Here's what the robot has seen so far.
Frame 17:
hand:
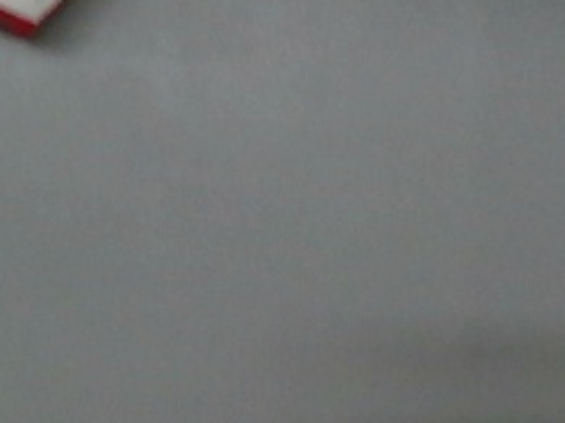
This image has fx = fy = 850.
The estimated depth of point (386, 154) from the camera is 58 cm.
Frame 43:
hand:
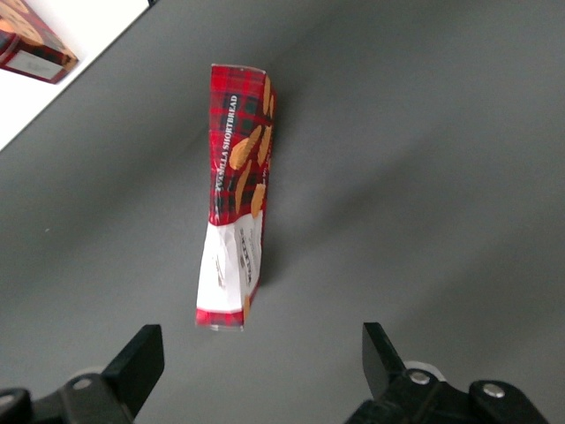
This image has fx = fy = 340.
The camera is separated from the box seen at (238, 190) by 29 cm.
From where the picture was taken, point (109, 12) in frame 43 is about 35 cm away.
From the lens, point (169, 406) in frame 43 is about 42 cm away.
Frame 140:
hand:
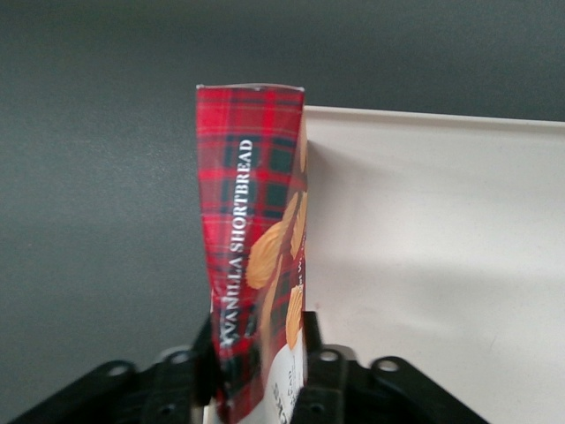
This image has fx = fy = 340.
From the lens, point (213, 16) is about 24 cm away.
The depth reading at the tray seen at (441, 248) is 23 cm.
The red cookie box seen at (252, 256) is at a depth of 11 cm.
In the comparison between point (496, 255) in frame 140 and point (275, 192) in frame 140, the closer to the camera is point (275, 192) in frame 140.
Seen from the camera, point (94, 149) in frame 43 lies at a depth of 37 cm.
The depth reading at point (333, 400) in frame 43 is 41 cm.
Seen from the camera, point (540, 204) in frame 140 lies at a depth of 23 cm.
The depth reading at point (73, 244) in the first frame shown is 61 cm.
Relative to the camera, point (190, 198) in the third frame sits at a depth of 24 cm.
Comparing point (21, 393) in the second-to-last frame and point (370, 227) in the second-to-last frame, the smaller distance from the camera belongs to point (21, 393) in the second-to-last frame.
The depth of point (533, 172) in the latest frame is 23 cm.
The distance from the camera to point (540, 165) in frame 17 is 57 cm.
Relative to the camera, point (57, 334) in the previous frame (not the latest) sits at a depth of 41 cm.
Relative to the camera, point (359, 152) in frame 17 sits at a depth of 58 cm.
